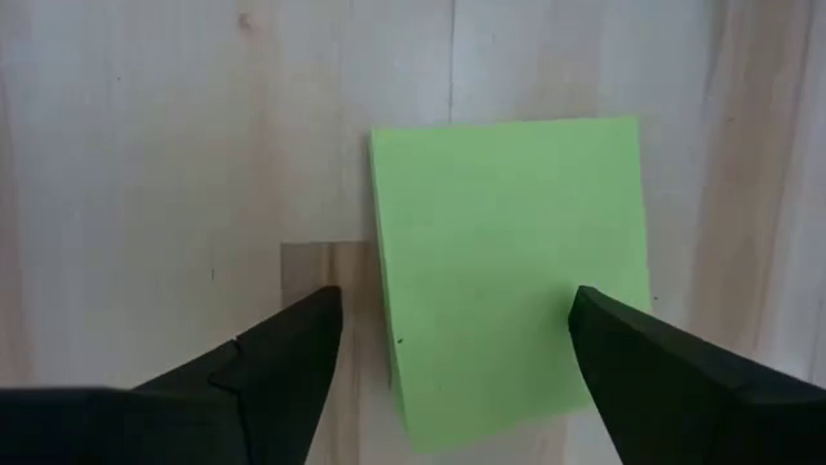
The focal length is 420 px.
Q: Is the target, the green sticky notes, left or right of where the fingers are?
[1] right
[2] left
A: 1
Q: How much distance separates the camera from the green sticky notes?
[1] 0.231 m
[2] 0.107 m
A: 2
